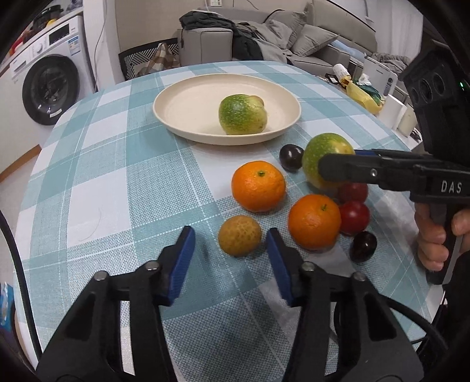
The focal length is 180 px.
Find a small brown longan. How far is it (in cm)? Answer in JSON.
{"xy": [239, 235], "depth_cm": 12.6}
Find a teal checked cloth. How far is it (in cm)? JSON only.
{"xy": [117, 164], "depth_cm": 20.8}
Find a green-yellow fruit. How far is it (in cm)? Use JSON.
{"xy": [241, 115], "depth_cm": 19.8}
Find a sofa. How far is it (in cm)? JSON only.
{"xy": [293, 35], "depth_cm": 119.5}
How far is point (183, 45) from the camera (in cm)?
118.9
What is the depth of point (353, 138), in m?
0.28
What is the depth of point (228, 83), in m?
0.34
